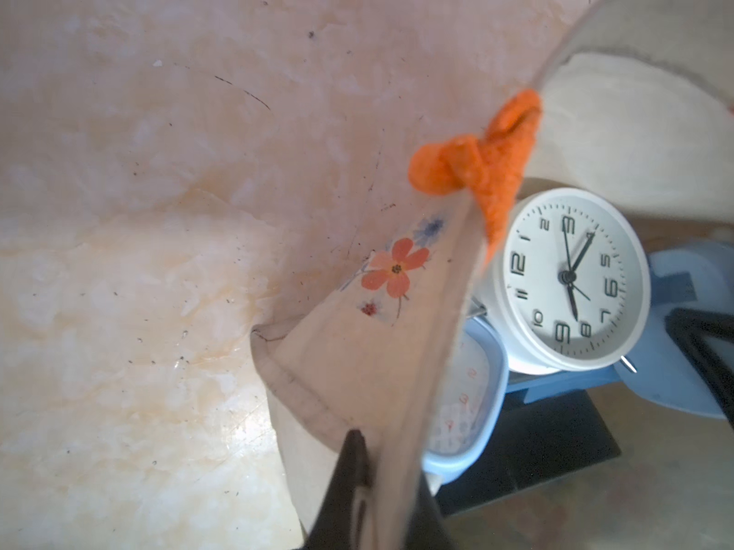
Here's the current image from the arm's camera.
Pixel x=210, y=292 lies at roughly 10 in from the camera.
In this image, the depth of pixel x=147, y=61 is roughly 10 in.
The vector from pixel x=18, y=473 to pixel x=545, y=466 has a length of 15 in.
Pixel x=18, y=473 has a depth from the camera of 9 in.
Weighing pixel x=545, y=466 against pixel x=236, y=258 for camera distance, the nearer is pixel x=545, y=466.
